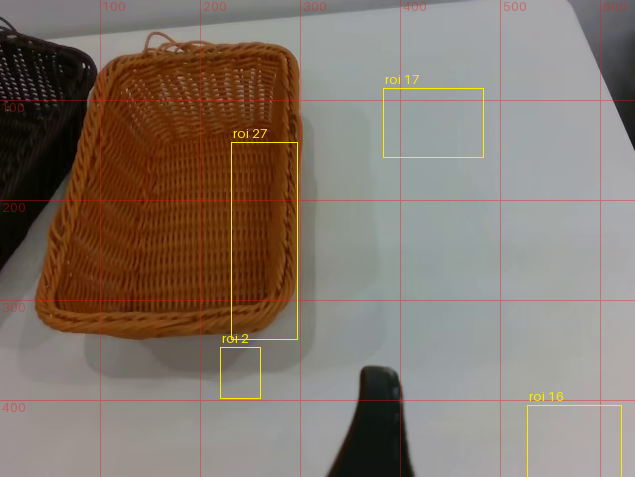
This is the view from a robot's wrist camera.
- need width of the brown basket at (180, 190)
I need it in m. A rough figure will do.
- Approximately 0.20 meters.
